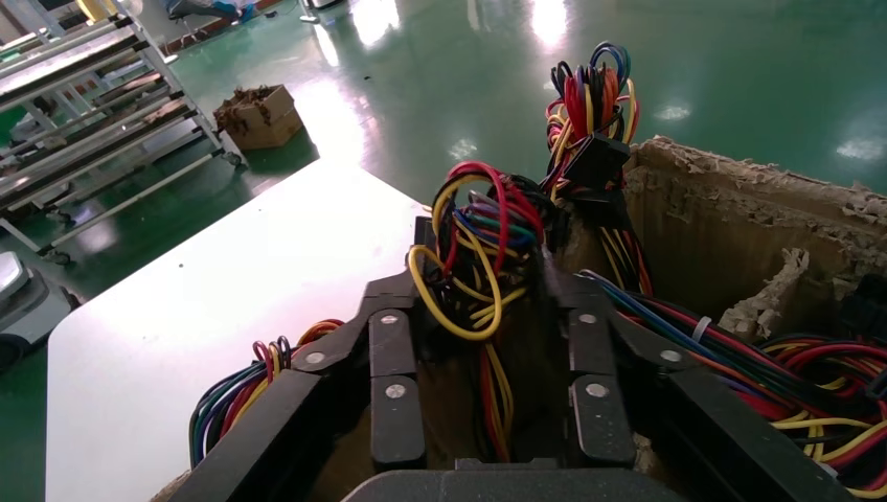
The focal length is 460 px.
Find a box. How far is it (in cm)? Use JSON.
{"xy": [256, 115], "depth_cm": 248.0}
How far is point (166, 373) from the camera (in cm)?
59.6
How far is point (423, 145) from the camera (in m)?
2.19
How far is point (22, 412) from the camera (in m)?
1.60
